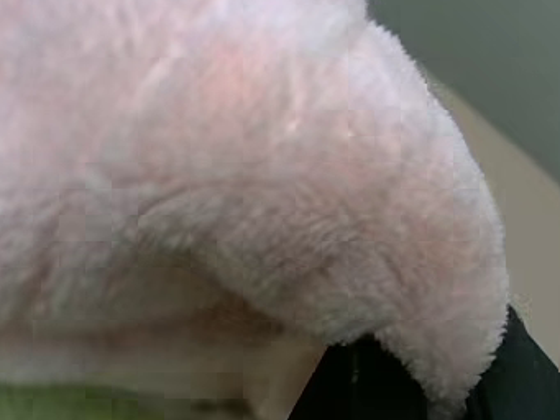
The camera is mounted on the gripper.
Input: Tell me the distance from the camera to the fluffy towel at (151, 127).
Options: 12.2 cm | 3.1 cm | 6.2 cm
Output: 6.2 cm
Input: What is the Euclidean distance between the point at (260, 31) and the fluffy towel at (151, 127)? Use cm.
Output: 1.4 cm
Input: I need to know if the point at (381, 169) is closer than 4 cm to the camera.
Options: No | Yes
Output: No
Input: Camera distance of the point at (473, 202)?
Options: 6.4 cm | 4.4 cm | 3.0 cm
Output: 6.4 cm
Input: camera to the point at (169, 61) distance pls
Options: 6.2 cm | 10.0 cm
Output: 6.2 cm
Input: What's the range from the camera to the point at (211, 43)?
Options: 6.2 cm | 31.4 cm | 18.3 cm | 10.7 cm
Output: 6.2 cm
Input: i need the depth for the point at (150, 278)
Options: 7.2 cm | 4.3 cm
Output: 7.2 cm
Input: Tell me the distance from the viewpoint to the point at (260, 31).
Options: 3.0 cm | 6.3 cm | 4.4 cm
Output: 6.3 cm
